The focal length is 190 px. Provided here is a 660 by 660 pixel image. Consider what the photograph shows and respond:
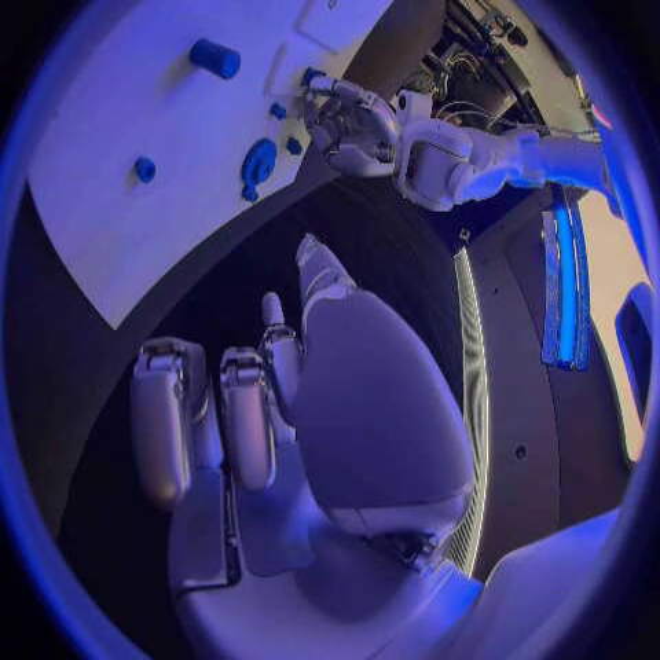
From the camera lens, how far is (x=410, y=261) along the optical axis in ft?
4.79

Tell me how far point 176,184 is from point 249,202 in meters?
0.16

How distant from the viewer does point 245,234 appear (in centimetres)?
35.6

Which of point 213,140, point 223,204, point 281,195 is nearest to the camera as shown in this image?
point 213,140

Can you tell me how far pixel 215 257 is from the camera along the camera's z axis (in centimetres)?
30.5

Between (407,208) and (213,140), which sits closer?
(213,140)

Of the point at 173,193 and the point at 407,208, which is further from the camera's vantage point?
the point at 407,208

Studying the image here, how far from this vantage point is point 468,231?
2.15 meters

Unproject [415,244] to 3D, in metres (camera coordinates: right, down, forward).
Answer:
(0.918, -0.694, 1.672)

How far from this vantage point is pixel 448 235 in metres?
2.35

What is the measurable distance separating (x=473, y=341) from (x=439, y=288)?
56.0 cm

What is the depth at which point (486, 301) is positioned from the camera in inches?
63.31

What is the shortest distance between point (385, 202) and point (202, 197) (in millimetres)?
1849

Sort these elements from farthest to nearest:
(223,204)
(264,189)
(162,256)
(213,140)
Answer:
1. (264,189)
2. (223,204)
3. (162,256)
4. (213,140)

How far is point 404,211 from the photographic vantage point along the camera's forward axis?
72.56 inches

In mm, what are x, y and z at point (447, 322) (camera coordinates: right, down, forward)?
(1141, -57, 1512)

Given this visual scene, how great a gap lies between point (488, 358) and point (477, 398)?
1.108 ft

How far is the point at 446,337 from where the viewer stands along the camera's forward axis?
4.612 feet

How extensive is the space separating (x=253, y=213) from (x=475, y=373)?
1.89m

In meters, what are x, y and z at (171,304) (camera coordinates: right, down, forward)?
(-0.254, -0.034, 0.245)

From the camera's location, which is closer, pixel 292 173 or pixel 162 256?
pixel 162 256

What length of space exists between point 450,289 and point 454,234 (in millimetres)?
1069

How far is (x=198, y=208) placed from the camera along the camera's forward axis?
0.578ft
